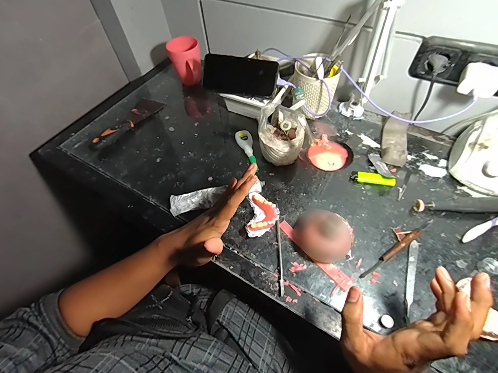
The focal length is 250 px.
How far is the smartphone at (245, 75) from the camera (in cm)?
55.5
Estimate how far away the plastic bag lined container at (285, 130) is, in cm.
50.3
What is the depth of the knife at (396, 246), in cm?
40.9
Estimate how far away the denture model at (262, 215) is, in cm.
44.1
